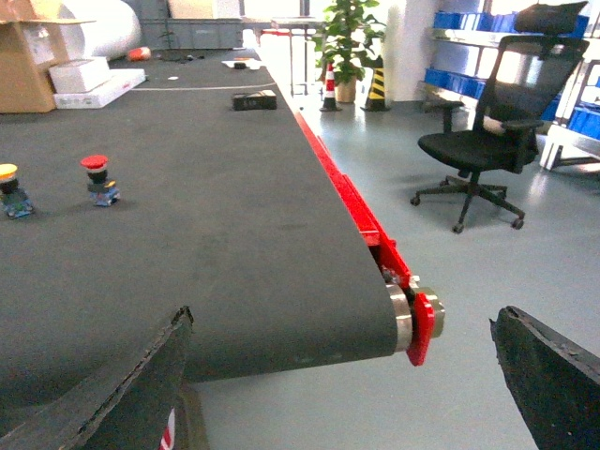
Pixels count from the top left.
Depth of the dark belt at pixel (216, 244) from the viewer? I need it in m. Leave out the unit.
0.544
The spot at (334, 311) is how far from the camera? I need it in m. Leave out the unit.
0.440
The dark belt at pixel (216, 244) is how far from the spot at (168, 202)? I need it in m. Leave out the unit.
0.172
